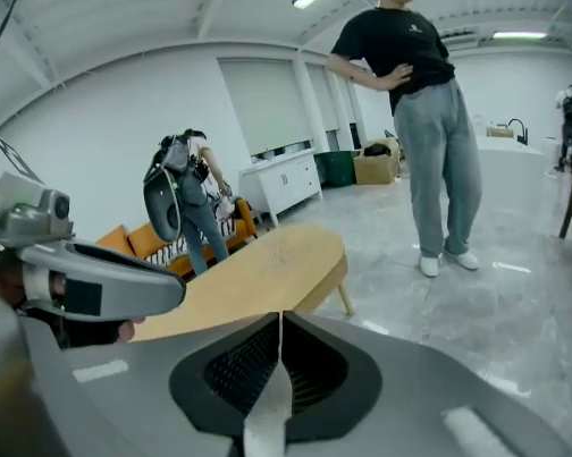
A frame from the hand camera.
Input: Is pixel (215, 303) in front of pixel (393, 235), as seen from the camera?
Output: yes
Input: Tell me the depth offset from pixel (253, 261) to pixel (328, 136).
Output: roughly 2.82 meters
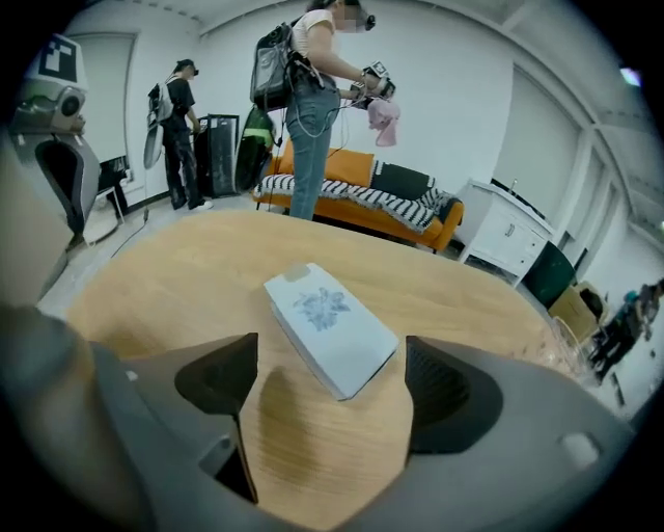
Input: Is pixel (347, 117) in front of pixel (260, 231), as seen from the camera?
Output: no
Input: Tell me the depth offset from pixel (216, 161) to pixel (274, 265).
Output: roughly -1.23 meters
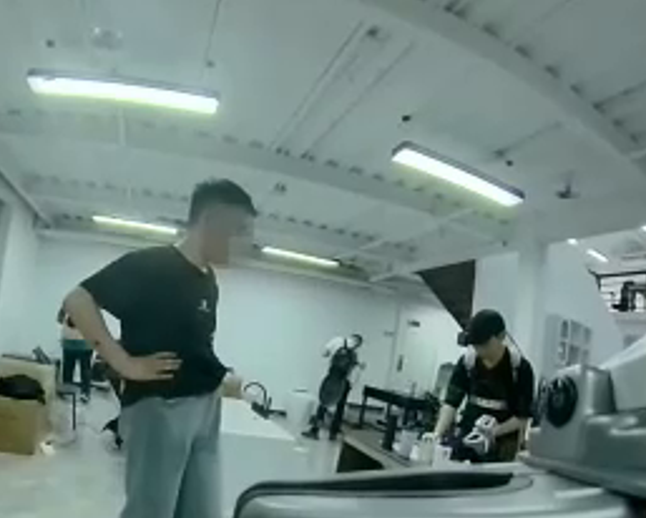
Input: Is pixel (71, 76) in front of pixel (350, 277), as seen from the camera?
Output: yes
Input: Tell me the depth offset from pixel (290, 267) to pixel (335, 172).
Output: roughly -1.31 meters
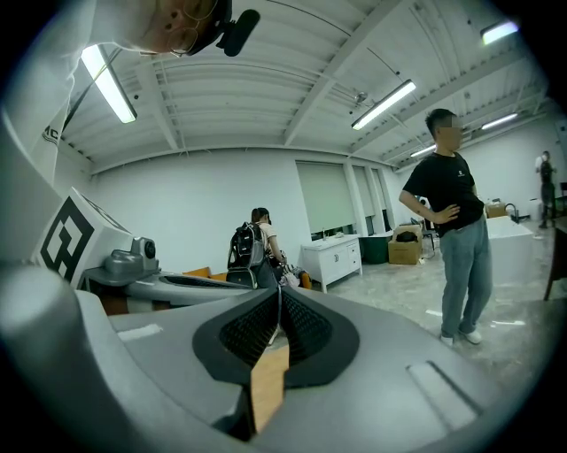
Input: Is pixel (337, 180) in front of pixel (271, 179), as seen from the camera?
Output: no
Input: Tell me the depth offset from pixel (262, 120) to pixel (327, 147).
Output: roughly 0.82 meters
